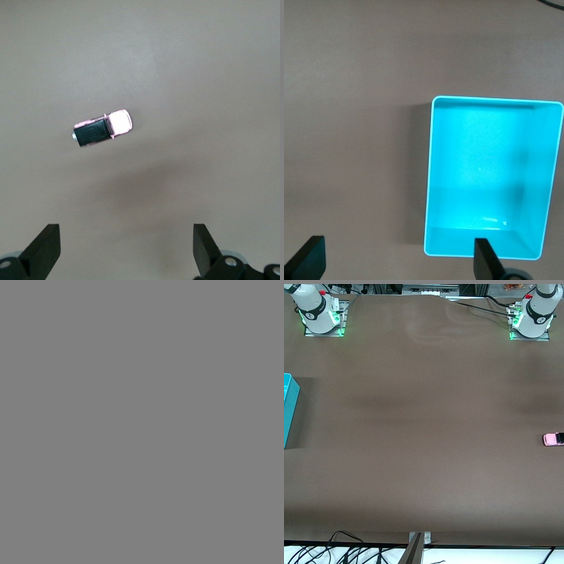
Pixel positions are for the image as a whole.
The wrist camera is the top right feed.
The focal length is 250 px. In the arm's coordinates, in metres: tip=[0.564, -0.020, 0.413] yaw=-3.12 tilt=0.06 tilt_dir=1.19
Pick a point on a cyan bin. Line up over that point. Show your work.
Cyan bin: pixel (496, 101)
Going straight down, the gripper lands at: (416, 145)
Error right in the image ≈ 0.157 m
Error up in the image ≈ 0.096 m
Image right, in the arm's axes = (cos(yaw), sin(yaw)) = (cos(-3.12), sin(-3.12)) = (-1.000, -0.022)
Image up, in the arm's axes = (-sin(yaw), cos(yaw)) = (0.022, -1.000)
Move = error right × image right + error up × image up = 0.157 × (-1.000, -0.022) + 0.096 × (0.022, -1.000) = (-0.155, -0.099) m
New position = tip + move = (0.564, -0.020) + (-0.155, -0.099) = (0.409, -0.119) m
Distance to move = √((-0.155)² + (-0.099)²) = 0.184 m
Lined up before the move (within 0.02 m)? 0.184 ≥ 0.02, so no
